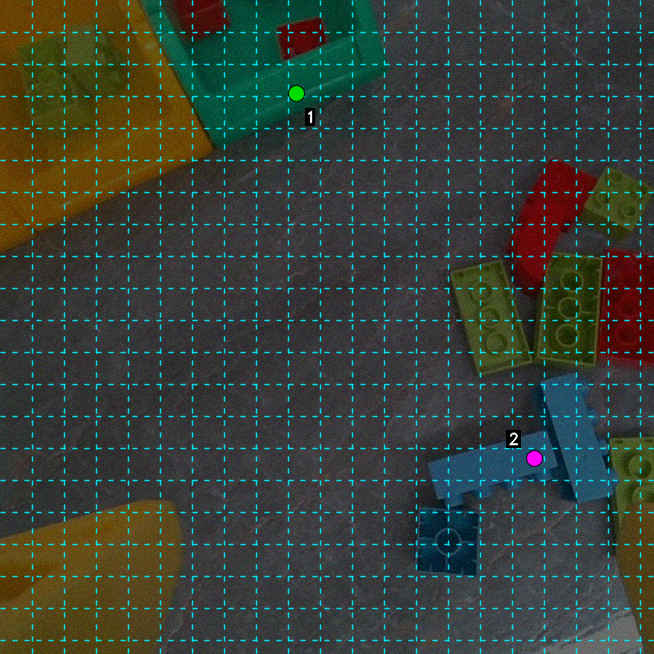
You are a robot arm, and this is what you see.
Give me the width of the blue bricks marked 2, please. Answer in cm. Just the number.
1.9

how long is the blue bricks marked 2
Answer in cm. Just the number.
6.3

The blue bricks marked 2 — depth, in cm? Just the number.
27.1

